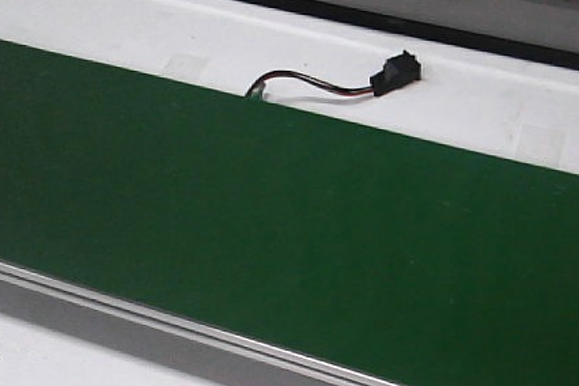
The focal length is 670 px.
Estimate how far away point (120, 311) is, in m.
0.338
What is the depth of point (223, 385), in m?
0.377
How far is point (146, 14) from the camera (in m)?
0.565
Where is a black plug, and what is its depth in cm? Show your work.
Position in the image: (402, 69)
Edges: (371, 83), (417, 62)
Span in the image = √((417 − 371)² + (83 − 62)²) = 51 px
Physical span ≈ 3.9 cm
Distance = focal length × physical span / span in the image = 670 × 3.9 / 51 = 51.2 cm
